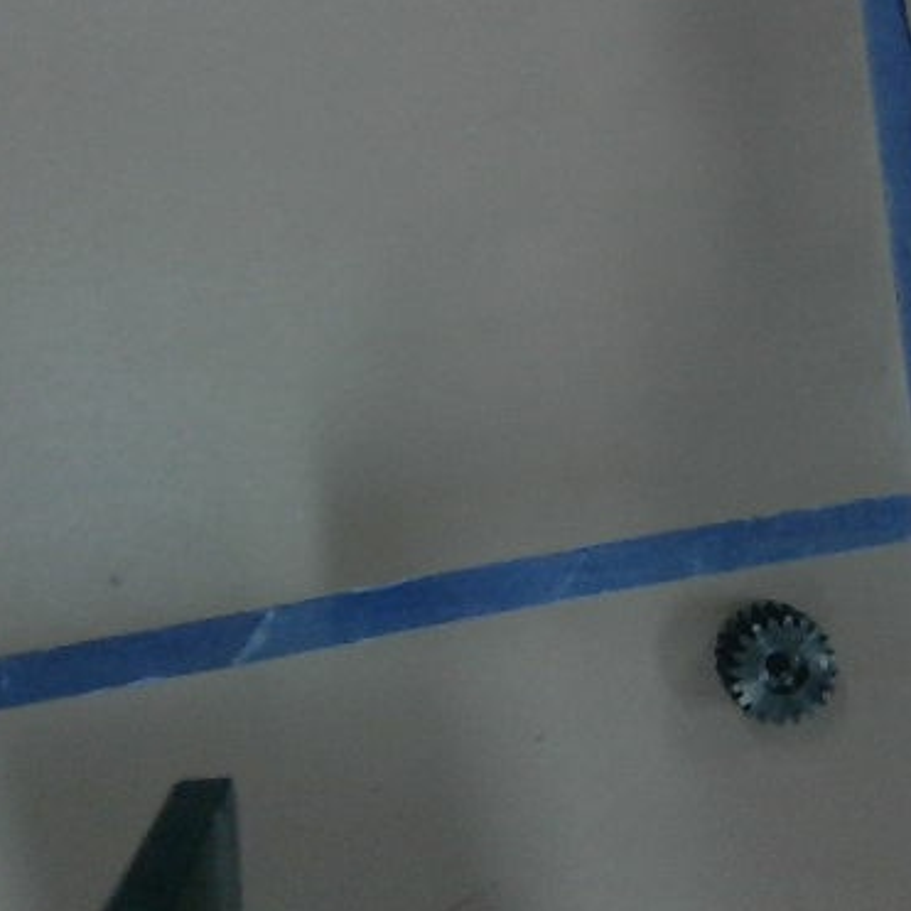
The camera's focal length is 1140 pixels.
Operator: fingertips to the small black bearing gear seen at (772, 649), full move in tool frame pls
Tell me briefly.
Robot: Estimate: 4.2 cm right, 0.0 cm up and 6.1 cm forward.
